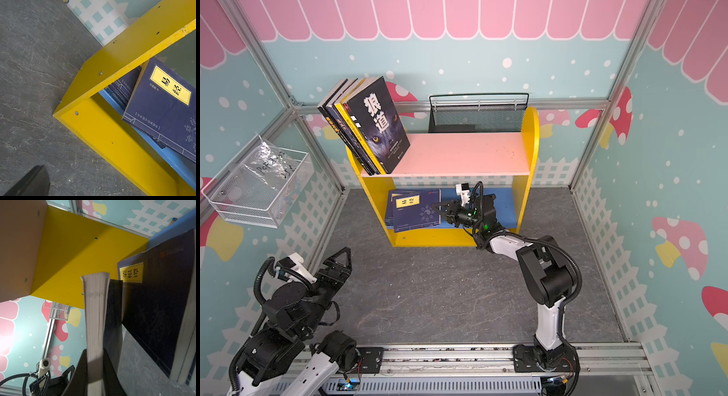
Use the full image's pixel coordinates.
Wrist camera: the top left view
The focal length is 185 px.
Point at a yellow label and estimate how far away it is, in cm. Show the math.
Location: (170, 85)
Opposite edges: (153, 72), (189, 100)
Size in the image = sqrt((189 - 153)^2 + (100 - 72)^2) = 46 px
Actual size: about 9.3 cm
Distance from the camera = focal length * actual size / size in the image = 185 * 9.3 / 46 = 37.4 cm
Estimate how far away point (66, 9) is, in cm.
60.5
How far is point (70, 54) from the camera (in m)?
0.527
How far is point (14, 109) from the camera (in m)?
0.340
